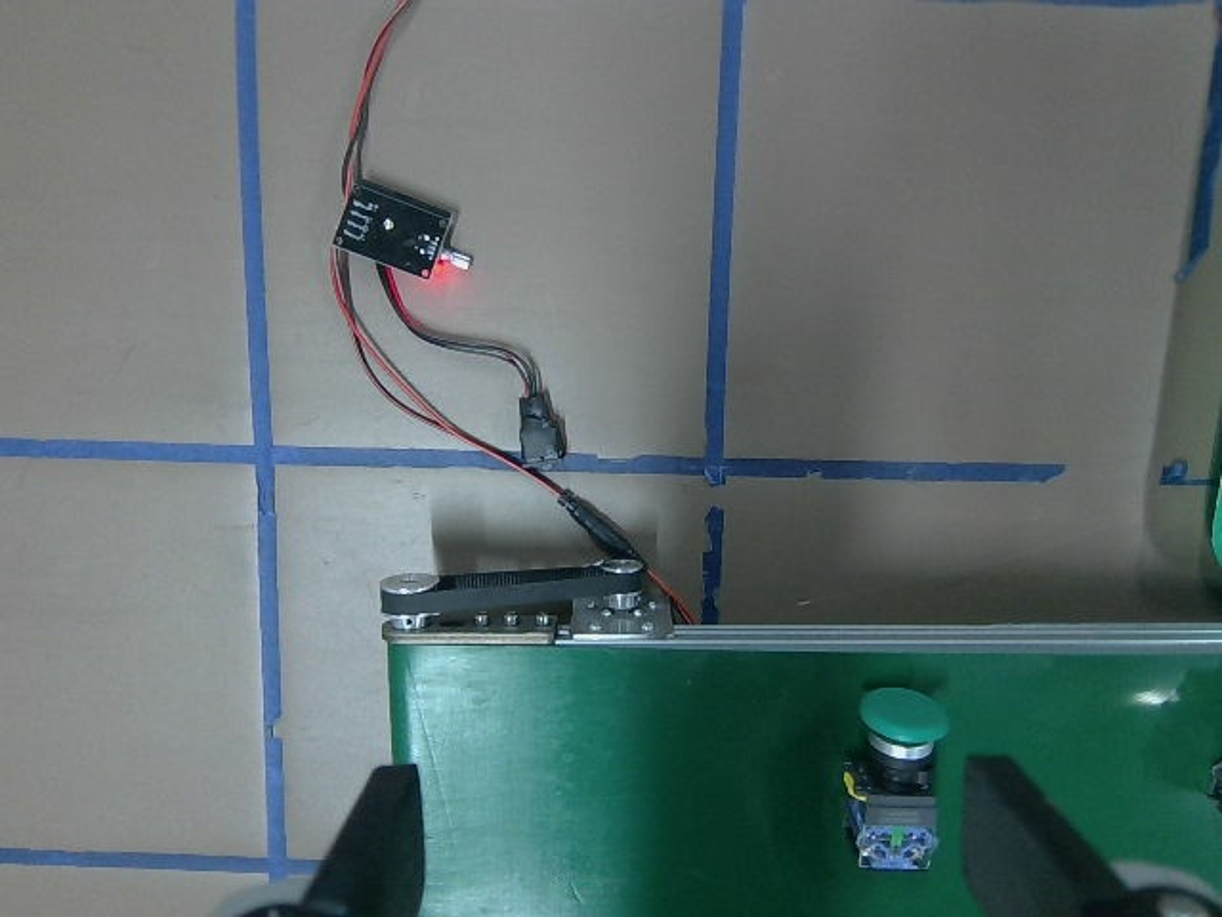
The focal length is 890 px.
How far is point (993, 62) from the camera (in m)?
0.441
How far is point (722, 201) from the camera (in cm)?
45.3
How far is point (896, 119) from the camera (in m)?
0.446
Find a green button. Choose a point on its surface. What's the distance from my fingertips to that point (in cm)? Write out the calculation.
Where the fingertips would meet: pixel (684, 779), depth ≈ 16.0 cm
Green button: pixel (902, 715), depth ≈ 40.9 cm
Ahead = object depth - fingertip depth = 40.9 - 16.0 = 24.9 cm
Right of the fingertips ≈ 12.0 cm
Down from the fingertips ≈ 6.0 cm
Total distance = √(ahead² + right² + down²) = √(24.9² + 12.0² + 6.0²) = 28.3 cm
